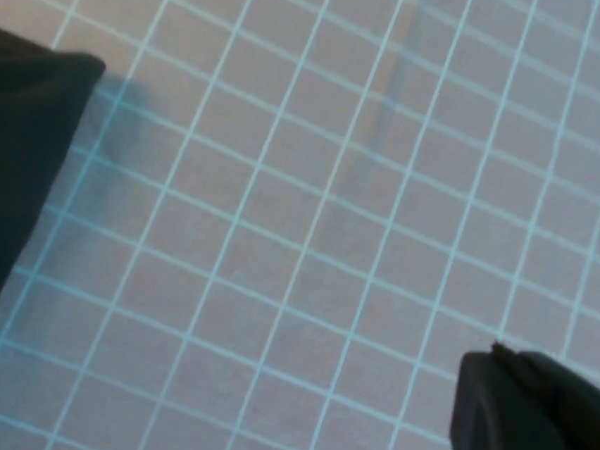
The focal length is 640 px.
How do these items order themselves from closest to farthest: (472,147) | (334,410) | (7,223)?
(7,223) → (334,410) → (472,147)

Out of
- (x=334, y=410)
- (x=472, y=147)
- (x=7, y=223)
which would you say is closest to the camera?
(x=7, y=223)

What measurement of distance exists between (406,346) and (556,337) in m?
0.11

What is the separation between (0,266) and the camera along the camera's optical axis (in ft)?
1.12

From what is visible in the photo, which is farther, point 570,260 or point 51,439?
point 570,260

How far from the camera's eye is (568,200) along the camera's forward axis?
46.3cm

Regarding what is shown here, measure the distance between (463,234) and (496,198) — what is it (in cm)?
3.6

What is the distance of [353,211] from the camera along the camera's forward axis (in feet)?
1.38

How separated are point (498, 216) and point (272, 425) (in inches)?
8.19

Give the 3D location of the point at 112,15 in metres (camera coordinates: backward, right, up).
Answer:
(-0.402, -0.119, 0.132)

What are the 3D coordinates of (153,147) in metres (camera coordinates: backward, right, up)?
(-0.395, -0.091, 0.048)

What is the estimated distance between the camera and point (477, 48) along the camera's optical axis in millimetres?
468

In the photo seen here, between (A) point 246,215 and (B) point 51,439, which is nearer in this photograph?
(B) point 51,439

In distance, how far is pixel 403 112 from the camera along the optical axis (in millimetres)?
443

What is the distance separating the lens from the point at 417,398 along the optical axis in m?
0.41

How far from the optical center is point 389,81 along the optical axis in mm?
445

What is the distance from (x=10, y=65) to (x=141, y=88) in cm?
7.9

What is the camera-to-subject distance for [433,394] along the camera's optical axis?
0.41 metres

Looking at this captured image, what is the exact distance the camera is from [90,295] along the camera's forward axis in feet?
1.21

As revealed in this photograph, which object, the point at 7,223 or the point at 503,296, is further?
the point at 503,296

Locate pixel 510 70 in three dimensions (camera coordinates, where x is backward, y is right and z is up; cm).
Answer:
(-47.2, 15.1, 11.1)

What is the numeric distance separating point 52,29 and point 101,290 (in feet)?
0.54

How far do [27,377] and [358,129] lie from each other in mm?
257
